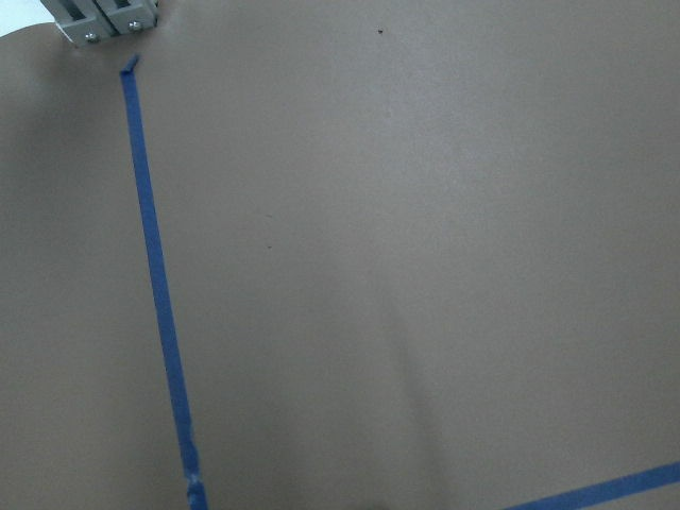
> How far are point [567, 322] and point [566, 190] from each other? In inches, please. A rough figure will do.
3 inches.
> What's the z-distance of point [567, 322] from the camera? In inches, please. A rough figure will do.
12 inches.
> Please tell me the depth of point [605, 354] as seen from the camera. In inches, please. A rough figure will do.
11 inches.
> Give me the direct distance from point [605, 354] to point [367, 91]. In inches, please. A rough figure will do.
9 inches.
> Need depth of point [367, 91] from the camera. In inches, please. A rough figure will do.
14 inches.
